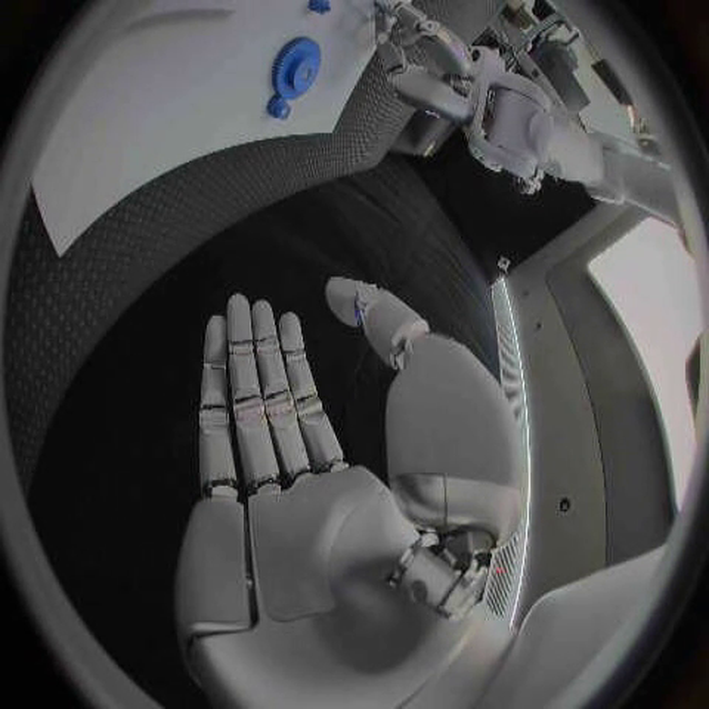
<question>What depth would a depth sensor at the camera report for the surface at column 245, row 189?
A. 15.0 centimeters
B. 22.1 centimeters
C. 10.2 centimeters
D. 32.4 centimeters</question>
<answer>B</answer>
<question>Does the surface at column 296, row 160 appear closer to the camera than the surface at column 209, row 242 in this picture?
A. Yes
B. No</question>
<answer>B</answer>
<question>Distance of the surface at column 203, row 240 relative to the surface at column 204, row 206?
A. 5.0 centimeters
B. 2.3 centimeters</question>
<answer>A</answer>
